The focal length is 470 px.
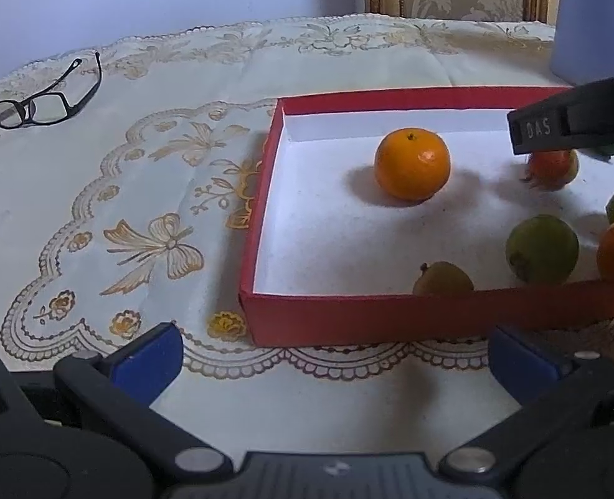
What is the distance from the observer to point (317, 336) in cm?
19.1

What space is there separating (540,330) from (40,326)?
247 millimetres

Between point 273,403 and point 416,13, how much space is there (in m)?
0.874

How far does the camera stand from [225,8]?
2.853ft

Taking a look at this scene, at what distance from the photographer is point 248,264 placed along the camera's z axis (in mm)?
195

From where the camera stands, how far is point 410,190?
0.252m

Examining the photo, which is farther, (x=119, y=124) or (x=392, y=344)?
(x=119, y=124)

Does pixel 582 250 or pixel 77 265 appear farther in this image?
pixel 77 265

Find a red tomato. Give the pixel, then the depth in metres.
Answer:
(551, 168), 0.253 metres

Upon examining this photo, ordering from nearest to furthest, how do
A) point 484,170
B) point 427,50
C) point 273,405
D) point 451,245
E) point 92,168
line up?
1. point 273,405
2. point 451,245
3. point 484,170
4. point 92,168
5. point 427,50

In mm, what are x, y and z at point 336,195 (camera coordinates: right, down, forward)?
(18, -33, 279)

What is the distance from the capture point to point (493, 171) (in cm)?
28.2

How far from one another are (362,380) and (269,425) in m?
0.041

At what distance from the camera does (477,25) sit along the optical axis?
0.568 metres

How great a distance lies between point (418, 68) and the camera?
434mm

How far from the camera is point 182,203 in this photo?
28.7 centimetres

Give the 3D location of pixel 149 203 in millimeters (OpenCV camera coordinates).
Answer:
(-103, -29, 292)

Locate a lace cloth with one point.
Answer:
(131,168)

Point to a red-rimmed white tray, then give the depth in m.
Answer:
(367, 314), 0.179 m

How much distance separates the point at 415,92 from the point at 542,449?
0.959 ft
